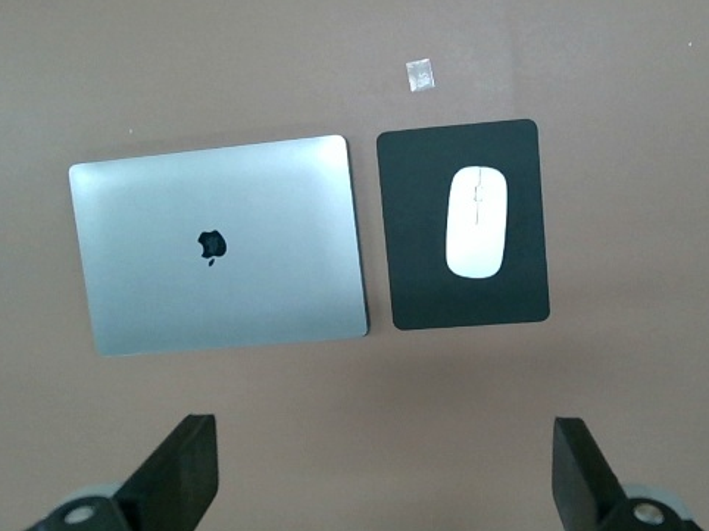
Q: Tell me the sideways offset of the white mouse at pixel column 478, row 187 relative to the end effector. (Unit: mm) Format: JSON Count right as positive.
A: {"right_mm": 66}
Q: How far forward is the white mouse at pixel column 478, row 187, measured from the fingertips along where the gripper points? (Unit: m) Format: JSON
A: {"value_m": 0.416}
